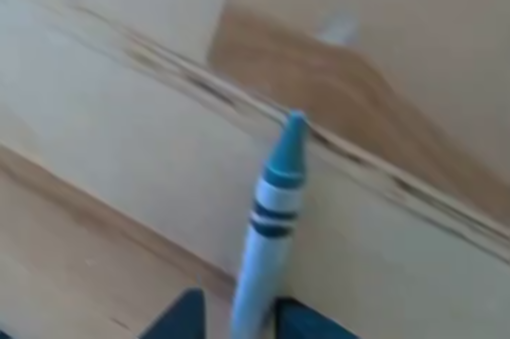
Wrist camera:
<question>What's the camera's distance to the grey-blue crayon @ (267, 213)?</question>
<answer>8.8 centimeters.</answer>
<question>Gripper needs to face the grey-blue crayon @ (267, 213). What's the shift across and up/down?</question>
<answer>Right: 0.1 centimeters; up: 2.8 centimeters.</answer>
